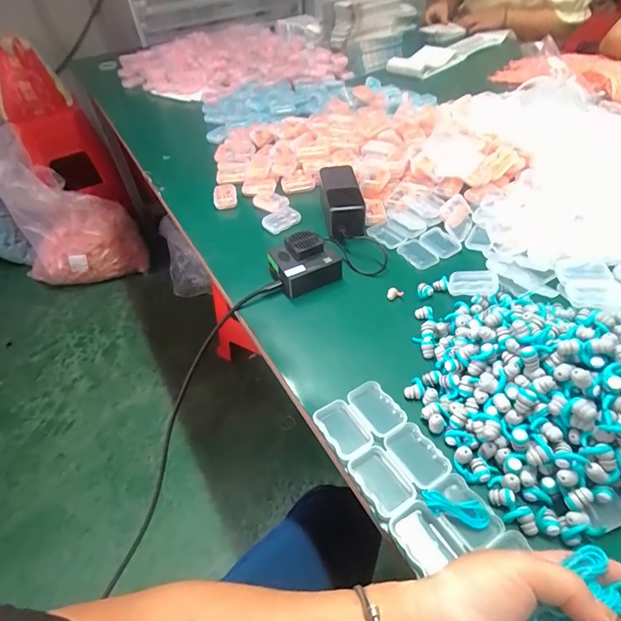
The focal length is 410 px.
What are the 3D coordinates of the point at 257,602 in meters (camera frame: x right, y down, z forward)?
(-0.033, 0.182, 0.253)

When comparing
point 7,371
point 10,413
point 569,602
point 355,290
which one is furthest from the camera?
point 7,371

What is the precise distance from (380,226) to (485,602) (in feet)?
1.555

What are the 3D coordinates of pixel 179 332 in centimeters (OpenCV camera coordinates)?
(-47.9, 8.0, 149.2)

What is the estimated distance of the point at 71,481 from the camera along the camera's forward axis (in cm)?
115.5

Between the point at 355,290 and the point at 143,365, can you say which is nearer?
the point at 355,290

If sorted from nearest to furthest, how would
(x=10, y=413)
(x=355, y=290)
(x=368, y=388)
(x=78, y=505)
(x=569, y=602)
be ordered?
1. (x=569, y=602)
2. (x=368, y=388)
3. (x=355, y=290)
4. (x=78, y=505)
5. (x=10, y=413)

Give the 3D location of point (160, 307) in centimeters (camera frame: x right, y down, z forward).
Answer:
(-58.5, -1.2, 158.9)

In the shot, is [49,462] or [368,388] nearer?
[368,388]

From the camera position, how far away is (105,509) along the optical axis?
3.550 ft

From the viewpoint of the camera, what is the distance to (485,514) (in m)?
0.320

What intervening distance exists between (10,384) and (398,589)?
66.66 inches

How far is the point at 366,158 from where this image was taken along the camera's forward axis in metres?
0.708

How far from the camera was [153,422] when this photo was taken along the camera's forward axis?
1.231 metres

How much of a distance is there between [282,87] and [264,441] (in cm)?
90.4

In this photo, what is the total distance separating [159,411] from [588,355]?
1.175 meters

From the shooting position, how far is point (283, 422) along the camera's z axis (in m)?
1.189

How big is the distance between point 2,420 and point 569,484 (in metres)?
1.575

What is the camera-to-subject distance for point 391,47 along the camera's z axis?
106.8 centimetres

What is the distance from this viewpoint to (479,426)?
0.352 m

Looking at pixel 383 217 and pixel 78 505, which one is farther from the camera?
pixel 78 505

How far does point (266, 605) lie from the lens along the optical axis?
25.0cm

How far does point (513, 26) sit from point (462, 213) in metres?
1.037
